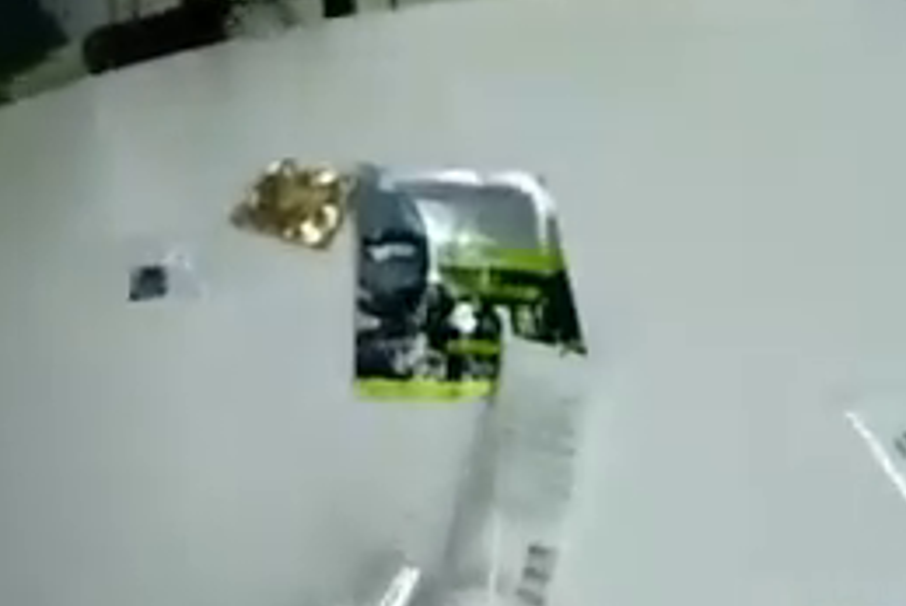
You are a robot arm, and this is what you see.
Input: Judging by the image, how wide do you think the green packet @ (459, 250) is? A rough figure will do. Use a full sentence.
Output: The estimated width of the green packet @ (459, 250) is 0.11 m.
